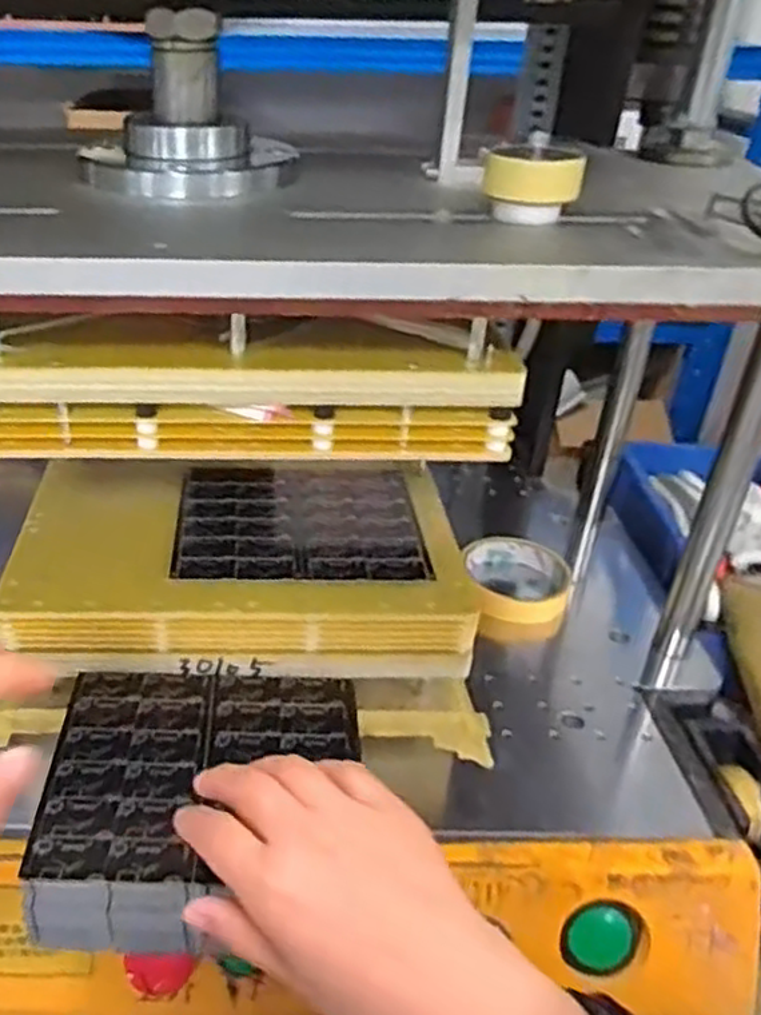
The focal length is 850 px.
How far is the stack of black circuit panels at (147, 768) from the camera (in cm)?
46.2
